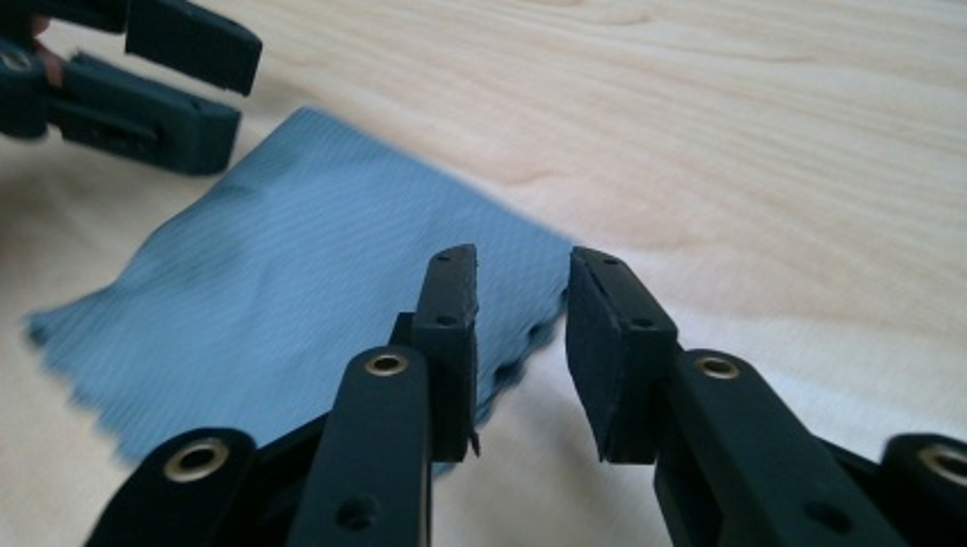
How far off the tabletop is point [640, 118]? about 0.0 inches
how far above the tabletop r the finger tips about 1.0 inches
